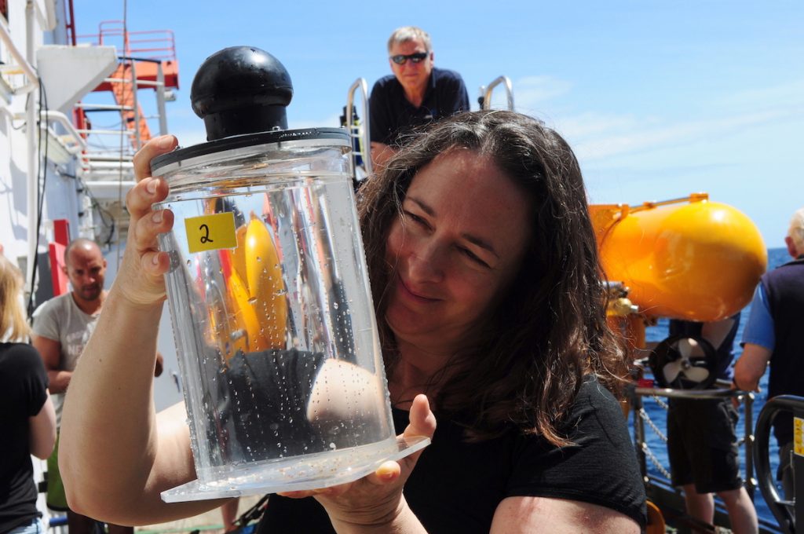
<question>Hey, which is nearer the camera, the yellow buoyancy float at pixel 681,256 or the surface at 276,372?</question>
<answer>the surface at 276,372</answer>
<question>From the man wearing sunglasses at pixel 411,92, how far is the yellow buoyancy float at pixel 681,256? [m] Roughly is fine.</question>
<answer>1.3 m</answer>
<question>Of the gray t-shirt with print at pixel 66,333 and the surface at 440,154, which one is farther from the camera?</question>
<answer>the gray t-shirt with print at pixel 66,333</answer>
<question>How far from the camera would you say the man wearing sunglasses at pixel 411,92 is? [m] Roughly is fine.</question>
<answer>4.8 m</answer>
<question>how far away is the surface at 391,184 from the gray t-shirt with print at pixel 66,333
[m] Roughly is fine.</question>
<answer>2.5 m</answer>
